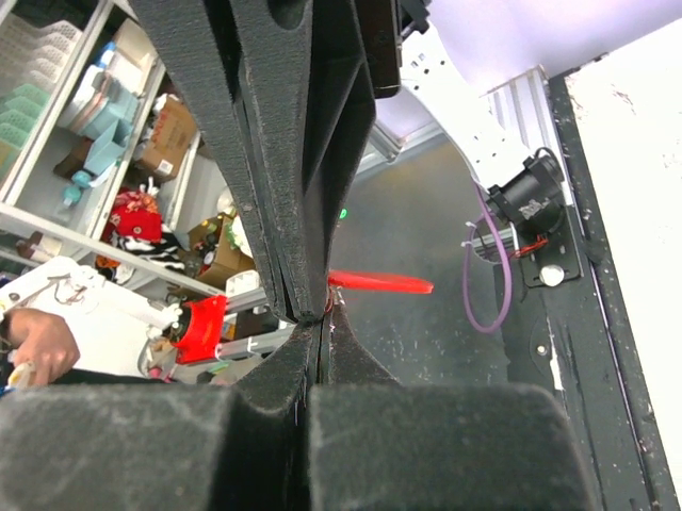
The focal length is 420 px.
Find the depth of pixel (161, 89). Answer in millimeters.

2310 mm

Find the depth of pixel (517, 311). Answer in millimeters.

568 mm

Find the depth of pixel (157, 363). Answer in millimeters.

2075 mm

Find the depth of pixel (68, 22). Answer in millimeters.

1984 mm

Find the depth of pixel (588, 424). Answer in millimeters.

468 mm

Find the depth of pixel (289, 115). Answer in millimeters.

95 mm

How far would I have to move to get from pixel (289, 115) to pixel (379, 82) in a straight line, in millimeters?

60 mm

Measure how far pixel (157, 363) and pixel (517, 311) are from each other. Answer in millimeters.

1960 mm

